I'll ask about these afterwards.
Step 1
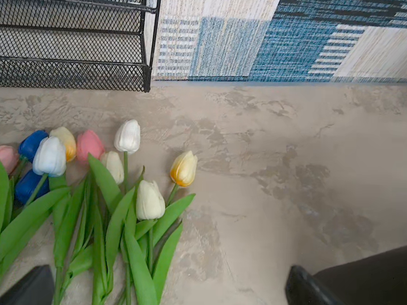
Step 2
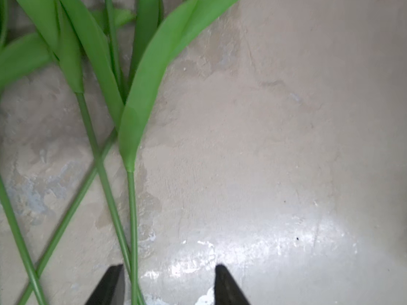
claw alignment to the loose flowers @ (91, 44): left by 4.2 cm / up by 6.9 cm
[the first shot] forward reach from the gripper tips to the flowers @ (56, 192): 15.9 cm
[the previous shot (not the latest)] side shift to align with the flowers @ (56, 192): left by 11.9 cm
